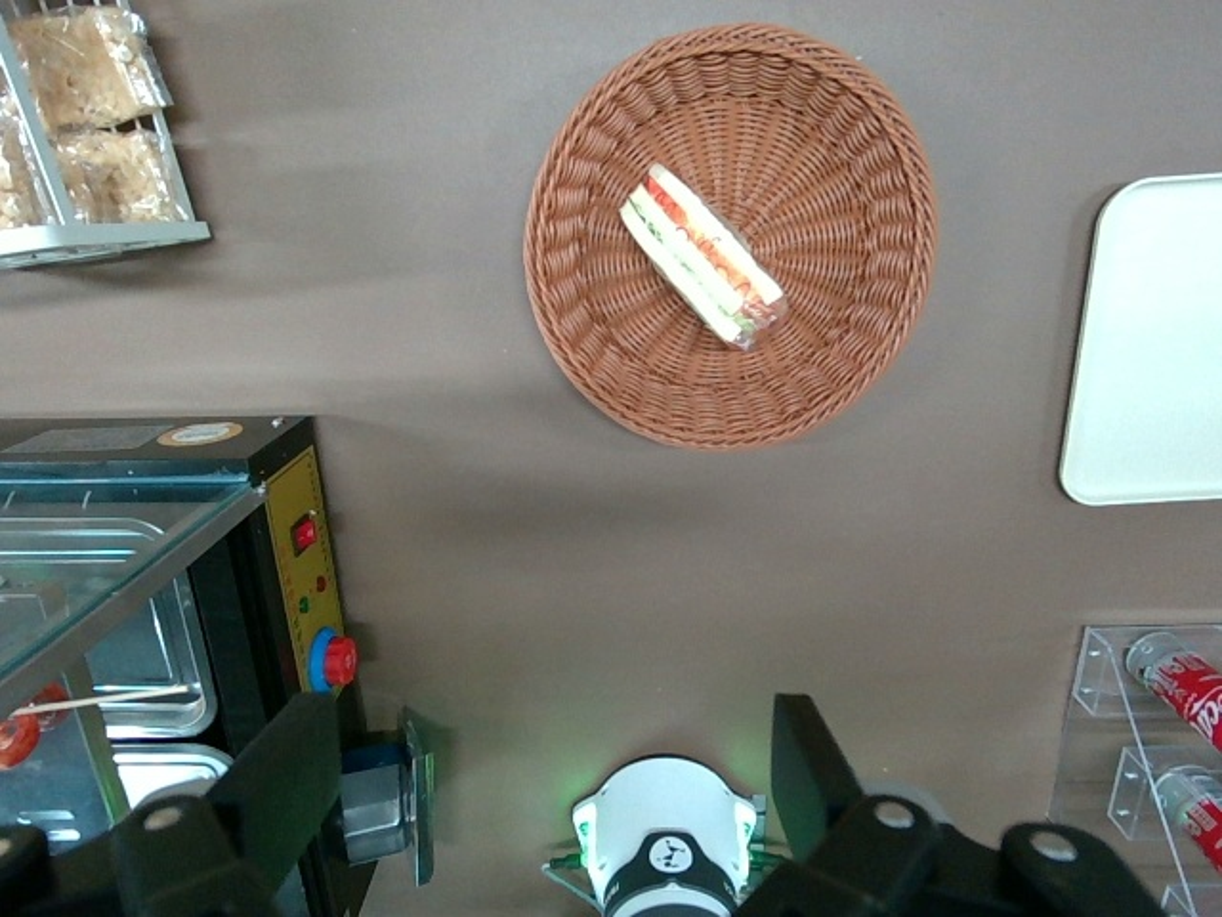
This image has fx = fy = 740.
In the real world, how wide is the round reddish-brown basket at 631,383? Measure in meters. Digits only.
0.292
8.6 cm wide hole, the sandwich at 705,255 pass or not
Yes
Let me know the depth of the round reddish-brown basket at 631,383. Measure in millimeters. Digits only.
590
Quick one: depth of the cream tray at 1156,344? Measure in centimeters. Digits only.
59.8
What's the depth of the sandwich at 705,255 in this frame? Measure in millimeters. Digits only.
493
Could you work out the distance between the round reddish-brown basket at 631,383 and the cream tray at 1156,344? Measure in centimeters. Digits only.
42.9
